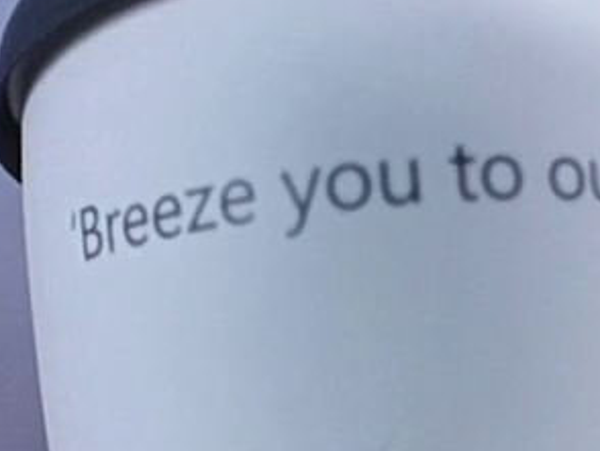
1. How long would a straight line from the spot at 39,290 to the lidded cup located at 384,425 be (inches)?
1.4
2. In this image, which is closer: the lidded cup located at 384,425 or the spot at 7,382?
lidded cup located at 384,425
3. Could you work out the distance between the spot at 556,429 and the spot at 35,213 (inches)?
2.0
4. What's the depth to the spot at 437,15 (inches)?
2.0
5. How far off is the spot at 45,186 from whoever took this picture (inches)?
2.5
6. Estimate the camera's range to the spot at 556,429. [inches]
1.9
